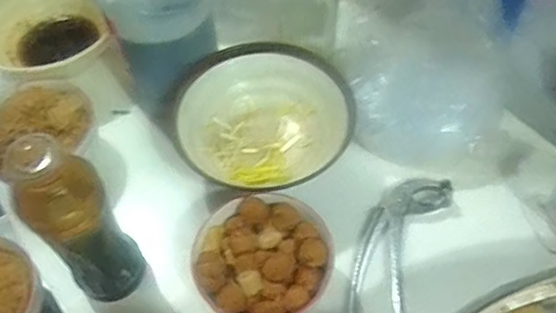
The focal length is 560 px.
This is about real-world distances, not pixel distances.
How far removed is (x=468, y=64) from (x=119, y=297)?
0.43 m

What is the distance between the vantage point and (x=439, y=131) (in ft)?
2.01

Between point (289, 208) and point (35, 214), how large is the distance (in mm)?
226

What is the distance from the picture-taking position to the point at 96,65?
0.67 metres

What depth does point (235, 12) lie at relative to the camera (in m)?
0.64

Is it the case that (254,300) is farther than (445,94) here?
No

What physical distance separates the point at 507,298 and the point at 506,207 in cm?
18.4

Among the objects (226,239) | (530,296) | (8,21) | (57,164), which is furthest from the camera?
(8,21)

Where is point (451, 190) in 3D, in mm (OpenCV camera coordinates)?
(188, 37, 606)

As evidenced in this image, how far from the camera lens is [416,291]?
565 mm

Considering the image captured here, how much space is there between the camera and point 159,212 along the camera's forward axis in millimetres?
714

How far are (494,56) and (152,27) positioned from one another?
0.37 m

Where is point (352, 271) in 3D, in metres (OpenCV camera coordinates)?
(0.077, 0.119, 0.575)

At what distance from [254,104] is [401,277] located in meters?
0.26

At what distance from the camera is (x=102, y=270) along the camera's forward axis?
51.2 cm

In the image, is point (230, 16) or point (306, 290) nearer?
point (306, 290)

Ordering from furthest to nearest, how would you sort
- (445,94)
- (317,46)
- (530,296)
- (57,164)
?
(317,46), (445,94), (530,296), (57,164)

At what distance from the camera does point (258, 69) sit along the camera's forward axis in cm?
65.9

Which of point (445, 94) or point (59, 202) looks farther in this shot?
point (445, 94)

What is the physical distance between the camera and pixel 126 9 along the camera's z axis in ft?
2.00

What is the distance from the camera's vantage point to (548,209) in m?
0.58

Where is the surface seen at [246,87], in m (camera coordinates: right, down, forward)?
(-0.037, -0.080, 0.654)

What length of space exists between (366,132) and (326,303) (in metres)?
0.19
